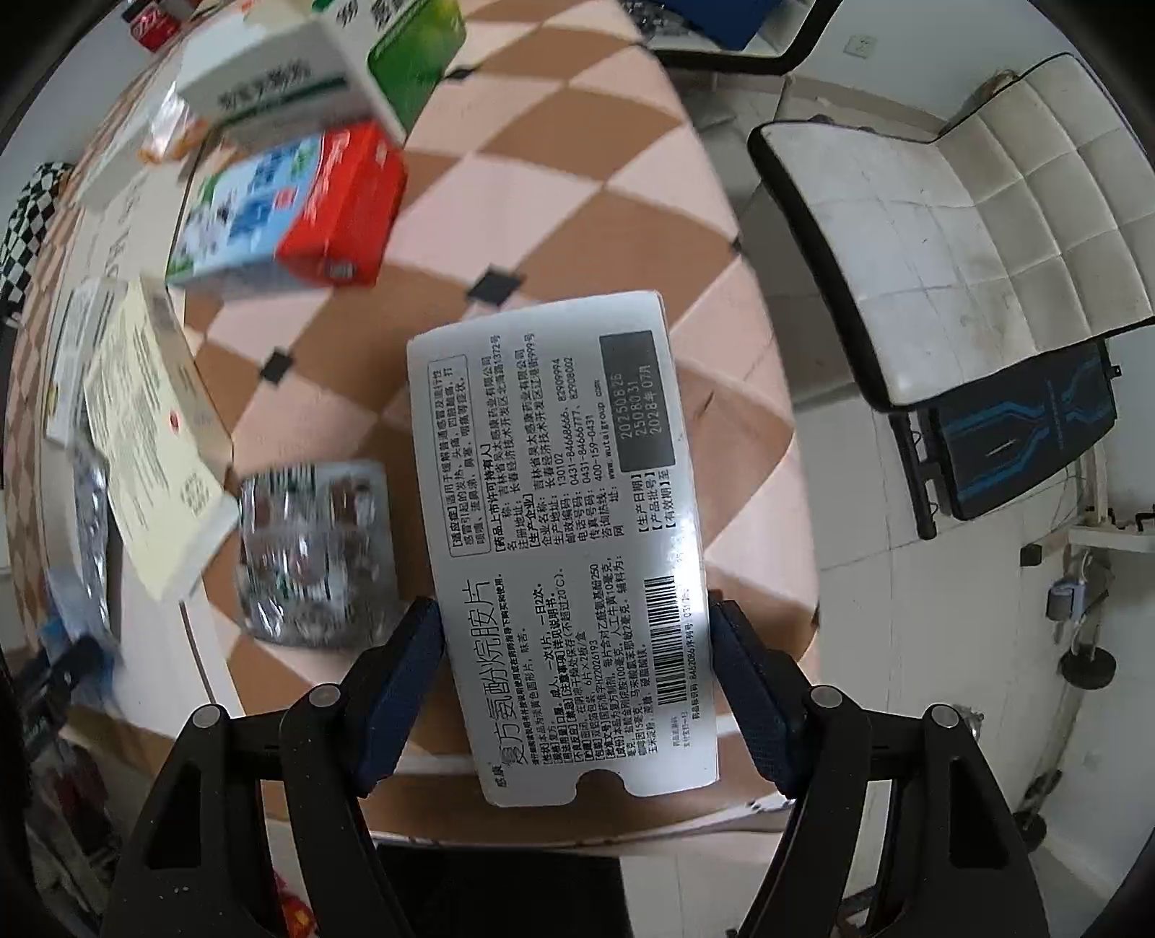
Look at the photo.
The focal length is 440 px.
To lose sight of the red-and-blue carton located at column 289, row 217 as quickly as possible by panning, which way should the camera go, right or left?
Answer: Right.
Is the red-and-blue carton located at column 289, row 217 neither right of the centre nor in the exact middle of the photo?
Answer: Yes.
